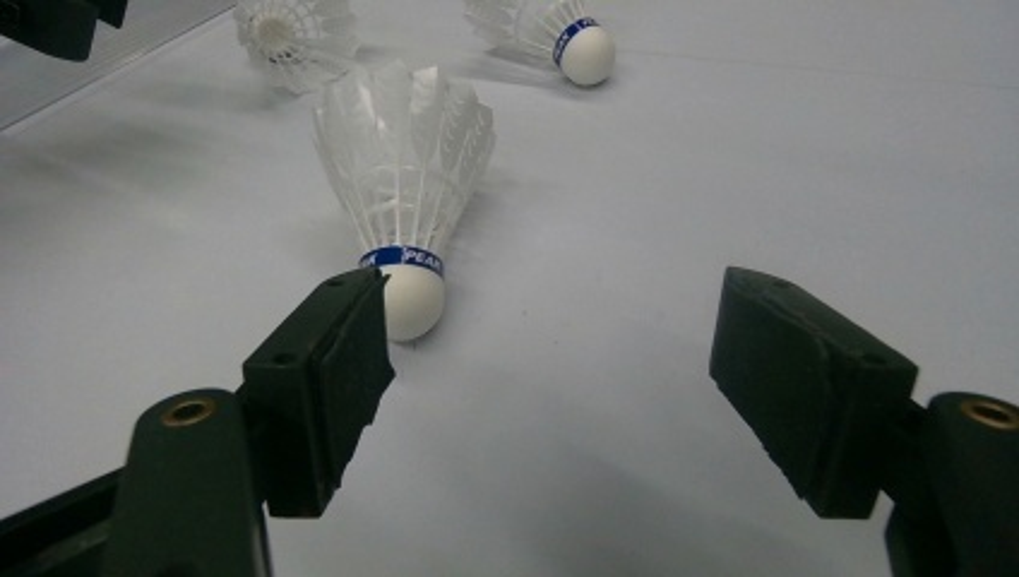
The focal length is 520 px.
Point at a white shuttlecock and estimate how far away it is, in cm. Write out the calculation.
Location: (404, 138)
Edges: (350, 216), (485, 165)
Span in the image = √((485 - 350)² + (216 - 165)²) = 144 px
True span ≈ 4.8 cm
Depth = focal length · true span / span in the image = 520 · 4.8 / 144 = 17.3 cm
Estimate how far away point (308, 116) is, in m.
0.267
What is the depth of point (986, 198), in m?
0.171
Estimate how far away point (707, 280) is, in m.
0.162
